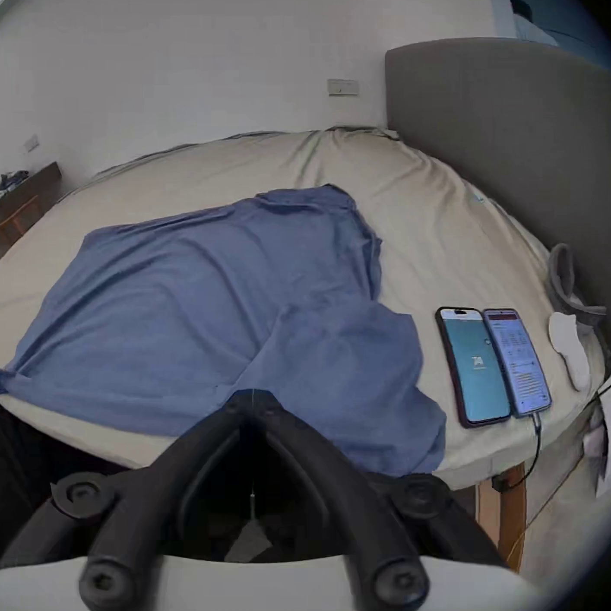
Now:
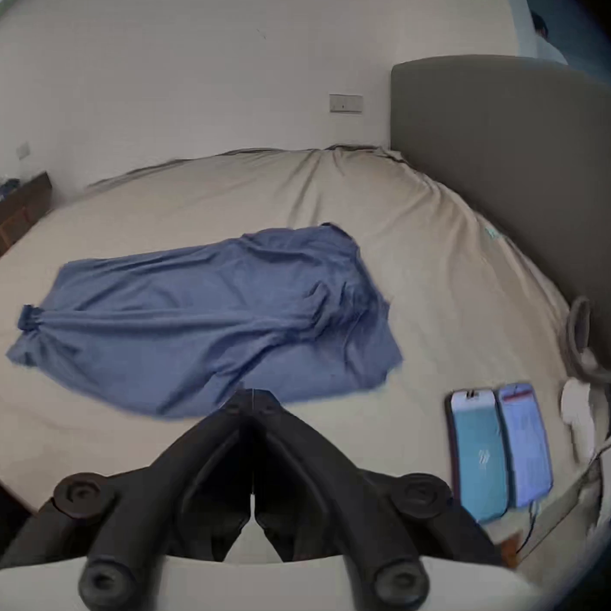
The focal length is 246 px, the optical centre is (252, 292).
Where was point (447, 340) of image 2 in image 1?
[435, 269]
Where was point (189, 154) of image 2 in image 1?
[196, 138]
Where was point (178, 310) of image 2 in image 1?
[203, 253]
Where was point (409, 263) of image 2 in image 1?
[400, 215]
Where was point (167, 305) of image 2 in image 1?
[193, 252]
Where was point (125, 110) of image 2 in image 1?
[133, 99]
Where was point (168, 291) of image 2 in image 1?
[193, 240]
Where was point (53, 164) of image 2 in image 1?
[62, 155]
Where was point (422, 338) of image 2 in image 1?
[413, 267]
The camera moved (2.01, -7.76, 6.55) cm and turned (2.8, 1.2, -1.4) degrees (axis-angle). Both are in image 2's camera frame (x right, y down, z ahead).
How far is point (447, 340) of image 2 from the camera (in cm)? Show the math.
Match in image 1: (435, 269)
Lens distortion: too large to triangulate
Depth by eye ≈ 26.2 cm
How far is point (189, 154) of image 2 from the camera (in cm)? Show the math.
Match in image 1: (196, 138)
Lens distortion: too large to triangulate
Depth by eye ≈ 123.9 cm
